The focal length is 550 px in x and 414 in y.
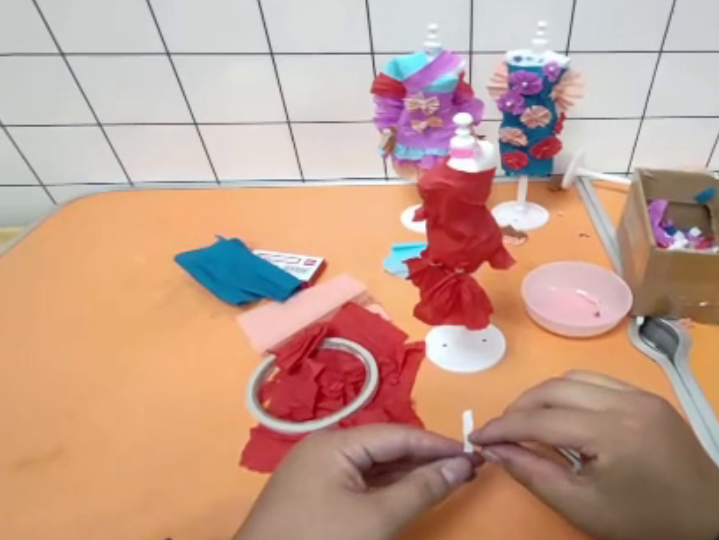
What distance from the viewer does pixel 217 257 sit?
1.773 feet

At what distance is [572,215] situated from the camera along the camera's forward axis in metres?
0.568

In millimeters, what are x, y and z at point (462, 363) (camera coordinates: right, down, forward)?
(79, 91, 429)

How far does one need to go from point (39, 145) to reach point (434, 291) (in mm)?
556

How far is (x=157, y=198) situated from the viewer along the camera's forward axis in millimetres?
645

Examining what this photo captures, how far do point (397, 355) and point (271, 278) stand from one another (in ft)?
0.508

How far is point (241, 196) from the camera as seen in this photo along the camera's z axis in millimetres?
639

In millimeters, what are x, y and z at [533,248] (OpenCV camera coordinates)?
(172, -26, 527)

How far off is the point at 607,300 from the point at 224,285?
0.330 metres

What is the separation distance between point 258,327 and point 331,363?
8.3cm

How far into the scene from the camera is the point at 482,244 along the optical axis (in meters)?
0.309

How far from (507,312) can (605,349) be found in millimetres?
87

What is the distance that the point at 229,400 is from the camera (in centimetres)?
43.4

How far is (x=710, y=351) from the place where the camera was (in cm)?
41.0

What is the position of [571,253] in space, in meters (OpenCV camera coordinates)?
(0.208, -0.018, 0.517)

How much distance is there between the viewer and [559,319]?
441 millimetres

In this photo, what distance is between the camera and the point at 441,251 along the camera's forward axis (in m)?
0.316

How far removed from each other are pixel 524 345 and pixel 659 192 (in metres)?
0.232
